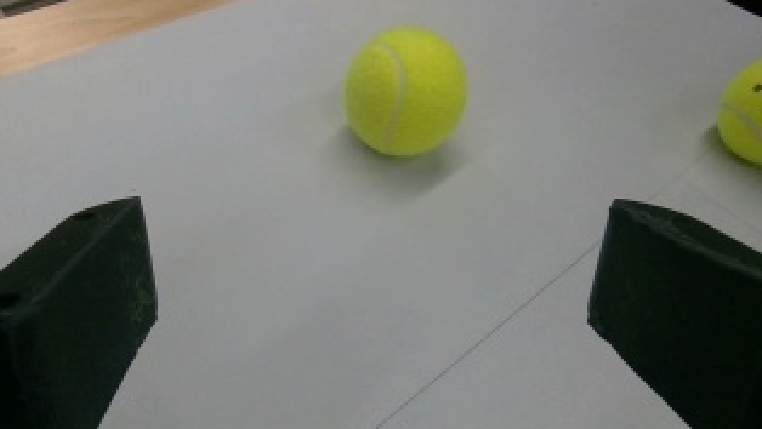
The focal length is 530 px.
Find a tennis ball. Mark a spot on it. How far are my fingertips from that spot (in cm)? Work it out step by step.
Where the fingertips would meet: pixel (362, 248), depth ≈ 10.8 cm
Tennis ball: pixel (406, 76), depth ≈ 25.5 cm
Forward = object depth − fingertip depth = 25.5 − 10.8 = 14.7 cm
Right of the fingertips ≈ 2.8 cm
Down from the fingertips ≈ -9.0 cm
Straight-line distance = √(forward² + right² + down²) = √(14.7² + 2.8² + (-9.0)²) = 17.5 cm
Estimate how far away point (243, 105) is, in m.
0.31
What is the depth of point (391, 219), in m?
0.27
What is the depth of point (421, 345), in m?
0.23
